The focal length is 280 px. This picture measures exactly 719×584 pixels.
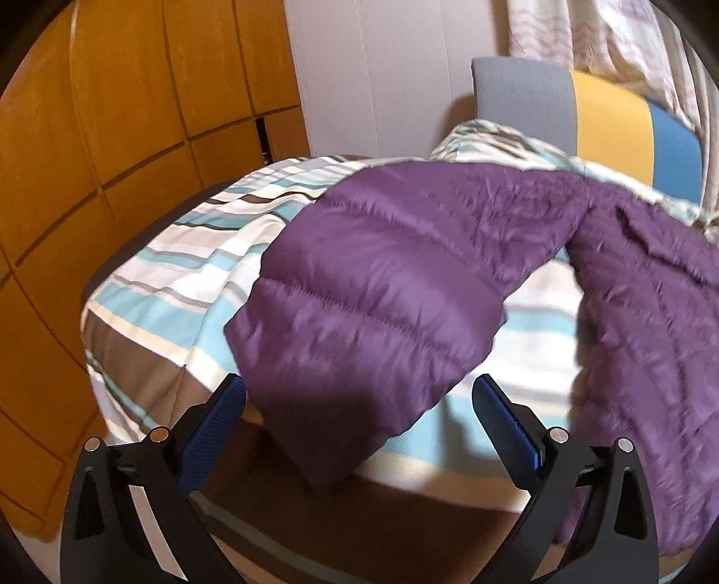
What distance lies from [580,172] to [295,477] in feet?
3.436

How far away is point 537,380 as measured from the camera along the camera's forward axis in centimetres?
14.8

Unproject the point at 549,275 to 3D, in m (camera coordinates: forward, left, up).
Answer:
(0.218, -0.179, 0.023)

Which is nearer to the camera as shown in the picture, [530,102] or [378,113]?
[530,102]

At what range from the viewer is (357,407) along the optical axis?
11.9 cm

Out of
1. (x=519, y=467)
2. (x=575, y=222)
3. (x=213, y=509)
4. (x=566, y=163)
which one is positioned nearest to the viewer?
(x=519, y=467)

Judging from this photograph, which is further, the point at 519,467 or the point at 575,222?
the point at 575,222

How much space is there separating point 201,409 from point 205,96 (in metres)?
1.225

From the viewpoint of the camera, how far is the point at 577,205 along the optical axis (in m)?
0.249

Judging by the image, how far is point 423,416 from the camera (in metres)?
0.147

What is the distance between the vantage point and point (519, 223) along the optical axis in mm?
242

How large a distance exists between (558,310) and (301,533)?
0.241 meters

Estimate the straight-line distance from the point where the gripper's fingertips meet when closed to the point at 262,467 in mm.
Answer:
83

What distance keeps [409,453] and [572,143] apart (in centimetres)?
108.7

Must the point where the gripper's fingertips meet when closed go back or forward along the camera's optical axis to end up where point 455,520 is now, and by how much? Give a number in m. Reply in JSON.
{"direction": "back", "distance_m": 0.031}

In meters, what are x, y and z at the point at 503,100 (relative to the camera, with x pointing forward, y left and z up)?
(0.689, -0.506, 0.705)

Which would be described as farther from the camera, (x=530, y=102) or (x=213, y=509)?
(x=530, y=102)

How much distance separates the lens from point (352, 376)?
0.396ft

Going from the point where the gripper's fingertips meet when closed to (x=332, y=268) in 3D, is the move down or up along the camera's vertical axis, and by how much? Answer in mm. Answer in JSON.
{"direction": "up", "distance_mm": 50}

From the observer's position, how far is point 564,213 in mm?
243

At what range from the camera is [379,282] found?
125mm

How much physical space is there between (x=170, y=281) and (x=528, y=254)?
41.7cm

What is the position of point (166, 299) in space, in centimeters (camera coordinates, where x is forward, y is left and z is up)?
(27.3, 23.2, 0.1)

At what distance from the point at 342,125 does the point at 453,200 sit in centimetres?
143.2

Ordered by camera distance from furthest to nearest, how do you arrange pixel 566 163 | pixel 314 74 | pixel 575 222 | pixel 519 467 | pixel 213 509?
pixel 314 74 > pixel 566 163 > pixel 575 222 > pixel 213 509 > pixel 519 467

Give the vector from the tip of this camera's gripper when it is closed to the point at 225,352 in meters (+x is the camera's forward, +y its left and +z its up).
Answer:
(0.046, 0.094, -0.002)

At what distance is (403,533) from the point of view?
0.325ft
